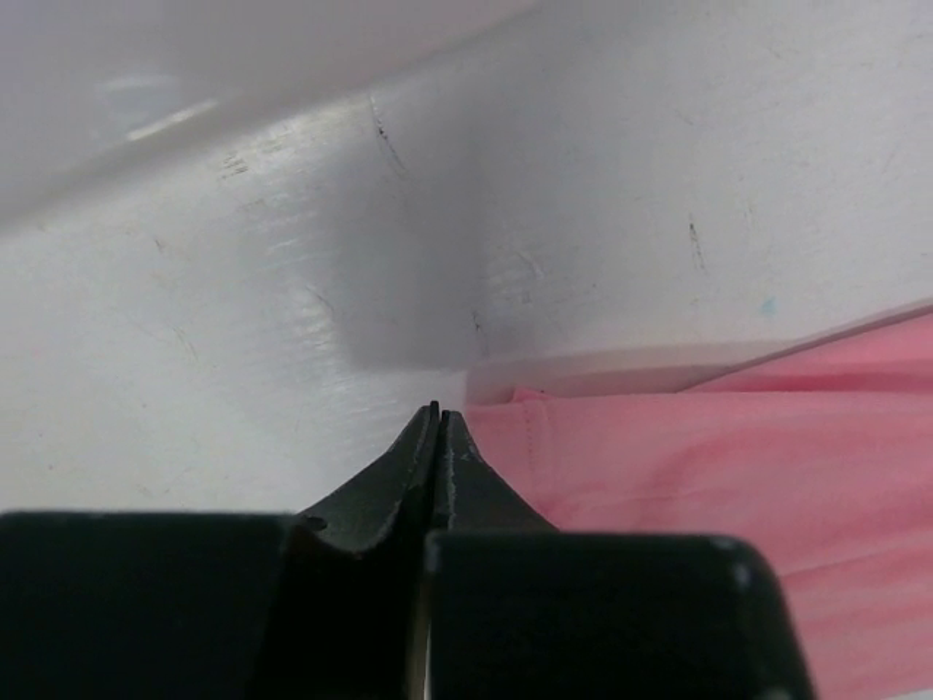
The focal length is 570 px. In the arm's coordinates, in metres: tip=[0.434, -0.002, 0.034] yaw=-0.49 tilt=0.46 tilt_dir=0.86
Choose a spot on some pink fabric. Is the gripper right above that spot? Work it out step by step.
Pink fabric: pixel (798, 455)
Where the gripper would land: (437, 381)
Error right in the picture ~ 0.117 m
Error up in the picture ~ -0.030 m
Picture right, in the arm's axes = (cos(yaw), sin(yaw)) = (cos(-0.49), sin(-0.49)) = (0.882, -0.471)
Picture up, in the arm's axes = (-sin(yaw), cos(yaw)) = (0.471, 0.882)
Move = error right * picture right + error up * picture up = 0.117 * (0.882, -0.471) + (-0.030) * (0.471, 0.882) = (0.089, -0.082) m
Goal = tip + move = (0.434, -0.002) + (0.089, -0.082) = (0.523, -0.084) m
Distance to move = sqrt(0.089**2 + (-0.082)**2) = 0.121 m
Lined up (within 0.02 m)? 0.121 >= 0.02, so no
